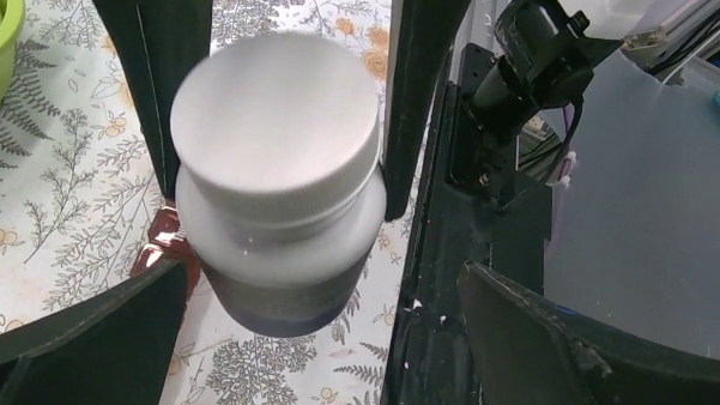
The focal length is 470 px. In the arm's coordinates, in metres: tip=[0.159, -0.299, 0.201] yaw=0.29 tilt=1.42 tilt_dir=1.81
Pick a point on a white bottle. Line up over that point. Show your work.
White bottle: pixel (282, 198)
Going straight down, the gripper lands at: (322, 272)
Gap right in the picture ≈ -0.028 m
Gap up in the picture ≈ -0.018 m, after correcting for the viewing angle (in raw pixels, the point is above the landing spot)
Picture right, in the arm's axes = (cos(yaw), sin(yaw)) = (cos(0.29), sin(0.29)) = (0.958, 0.286)
Picture up, in the arm's axes = (-sin(yaw), cos(yaw)) = (-0.286, 0.958)
Move = gap right × picture right + gap up × picture up = -0.028 × (0.958, 0.286) + (-0.018) × (-0.286, 0.958) = (-0.022, -0.025) m
Target = tip + move = (0.159, -0.299) + (-0.022, -0.025) = (0.137, -0.324) m
Length of the move = √((-0.022)² + (-0.025)²) = 0.033 m
Lined up before moving (within 0.02 m)? 0.033 ≥ 0.02, so no
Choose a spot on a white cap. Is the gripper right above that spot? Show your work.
White cap: pixel (277, 114)
Going straight down, the gripper lands at: (322, 272)
Gap right in the picture ≈ -0.030 m
Gap up in the picture ≈ -0.002 m
Picture right, in the arm's axes = (cos(yaw), sin(yaw)) = (cos(0.29), sin(0.29)) = (0.958, 0.286)
Picture up, in the arm's axes = (-sin(yaw), cos(yaw)) = (-0.286, 0.958)
Move = gap right × picture right + gap up × picture up = -0.030 × (0.958, 0.286) + (-0.002) × (-0.286, 0.958) = (-0.028, -0.010) m
Target = tip + move = (0.159, -0.299) + (-0.028, -0.010) = (0.131, -0.309) m
Length of the move = √((-0.028)² + (-0.010)²) = 0.030 m
Lined up (within 0.02 m)? 0.030 ≥ 0.02, so no
